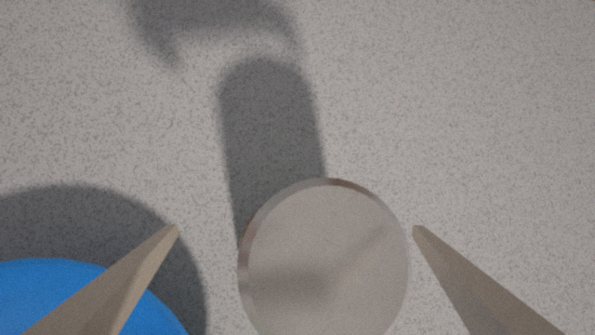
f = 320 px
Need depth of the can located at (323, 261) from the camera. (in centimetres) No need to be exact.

13 centimetres.

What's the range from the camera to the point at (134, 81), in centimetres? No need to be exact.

23 centimetres.

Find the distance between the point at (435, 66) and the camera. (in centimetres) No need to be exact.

28 centimetres.

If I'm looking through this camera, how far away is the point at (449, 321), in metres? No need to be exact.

0.24 metres.

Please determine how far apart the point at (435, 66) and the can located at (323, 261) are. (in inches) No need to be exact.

9 inches.

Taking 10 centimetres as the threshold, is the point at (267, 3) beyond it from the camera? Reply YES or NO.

YES.

